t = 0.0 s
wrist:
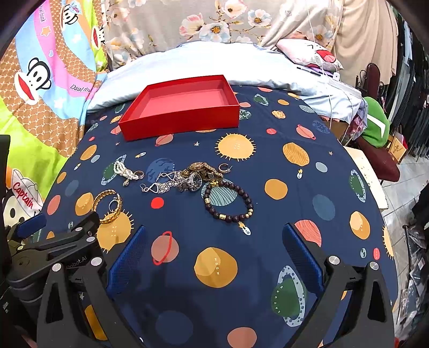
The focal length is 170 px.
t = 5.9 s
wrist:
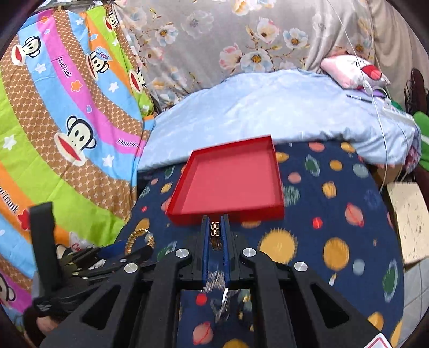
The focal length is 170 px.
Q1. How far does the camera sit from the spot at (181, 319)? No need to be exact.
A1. approx. 21cm

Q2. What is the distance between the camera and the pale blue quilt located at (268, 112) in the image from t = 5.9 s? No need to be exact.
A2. approx. 58cm

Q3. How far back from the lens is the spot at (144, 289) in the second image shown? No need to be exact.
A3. approx. 6cm

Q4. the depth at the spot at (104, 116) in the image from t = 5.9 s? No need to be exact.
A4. approx. 64cm

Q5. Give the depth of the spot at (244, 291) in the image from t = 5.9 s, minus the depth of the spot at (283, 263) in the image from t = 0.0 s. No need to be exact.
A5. 6cm

